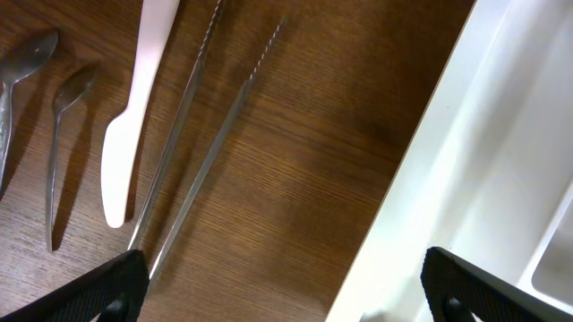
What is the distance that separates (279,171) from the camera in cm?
20.2

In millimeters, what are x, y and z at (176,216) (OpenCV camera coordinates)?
(-77, 38, 203)

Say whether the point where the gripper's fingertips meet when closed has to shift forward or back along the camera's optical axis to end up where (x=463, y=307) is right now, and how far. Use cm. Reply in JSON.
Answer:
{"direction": "back", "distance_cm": 1.8}

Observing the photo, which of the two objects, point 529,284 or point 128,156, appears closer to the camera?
point 529,284

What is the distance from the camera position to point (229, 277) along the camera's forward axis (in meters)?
0.21

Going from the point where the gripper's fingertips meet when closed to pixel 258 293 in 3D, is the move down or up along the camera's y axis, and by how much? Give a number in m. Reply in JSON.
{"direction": "down", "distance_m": 0.061}

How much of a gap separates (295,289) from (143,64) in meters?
0.19

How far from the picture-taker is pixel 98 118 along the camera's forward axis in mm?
197

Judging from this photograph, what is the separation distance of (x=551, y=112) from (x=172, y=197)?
0.25 m

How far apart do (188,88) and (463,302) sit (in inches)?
7.34

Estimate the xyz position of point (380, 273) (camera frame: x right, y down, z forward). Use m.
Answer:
(0.050, 0.060, 0.157)

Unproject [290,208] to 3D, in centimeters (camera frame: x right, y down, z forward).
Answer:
(0.2, 3.3, 20.4)

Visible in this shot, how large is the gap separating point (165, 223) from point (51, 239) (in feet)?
0.27

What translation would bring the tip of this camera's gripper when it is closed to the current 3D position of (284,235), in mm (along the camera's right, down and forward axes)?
(-1, 18, 110)

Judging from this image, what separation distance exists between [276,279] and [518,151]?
0.608 feet

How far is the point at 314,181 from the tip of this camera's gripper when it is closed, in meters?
0.11

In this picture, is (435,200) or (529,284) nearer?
(529,284)

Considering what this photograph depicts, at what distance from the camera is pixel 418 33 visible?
0.643ft

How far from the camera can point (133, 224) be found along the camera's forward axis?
0.20m

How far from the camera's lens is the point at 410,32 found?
0.642 feet

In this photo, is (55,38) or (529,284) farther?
(55,38)

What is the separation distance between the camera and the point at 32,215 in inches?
7.91

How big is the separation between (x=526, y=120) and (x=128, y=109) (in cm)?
26.9

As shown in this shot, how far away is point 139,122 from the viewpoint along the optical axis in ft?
0.64

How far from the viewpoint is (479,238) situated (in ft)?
0.63
